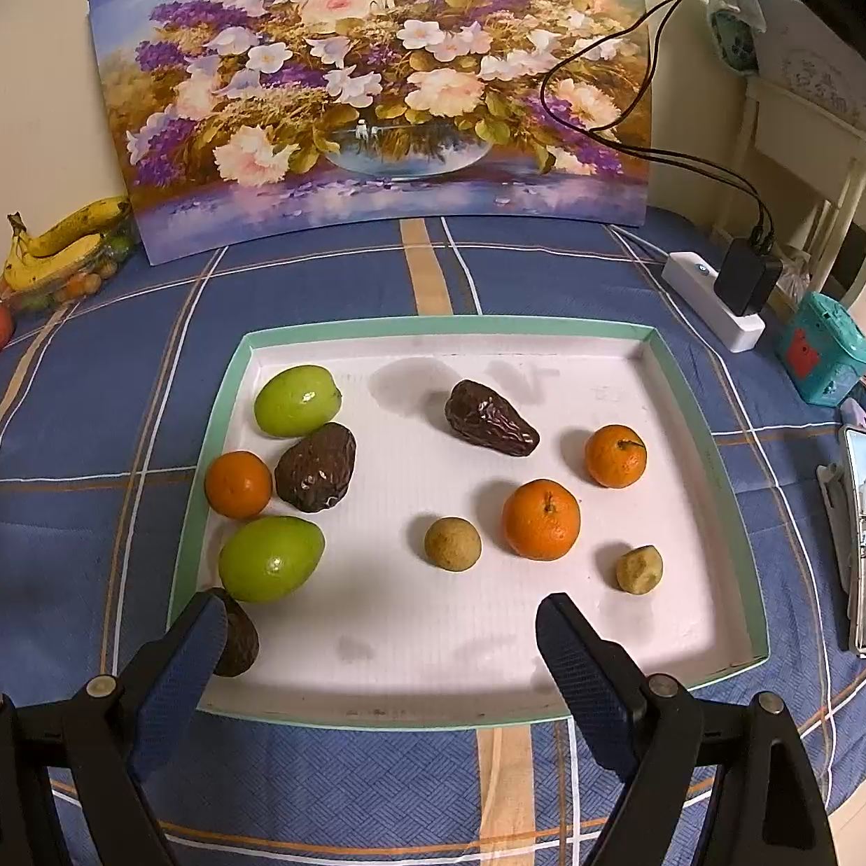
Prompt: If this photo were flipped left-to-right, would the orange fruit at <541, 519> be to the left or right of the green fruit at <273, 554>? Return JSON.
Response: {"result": "left"}

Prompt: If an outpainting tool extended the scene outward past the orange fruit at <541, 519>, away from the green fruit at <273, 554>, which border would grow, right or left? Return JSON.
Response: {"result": "right"}

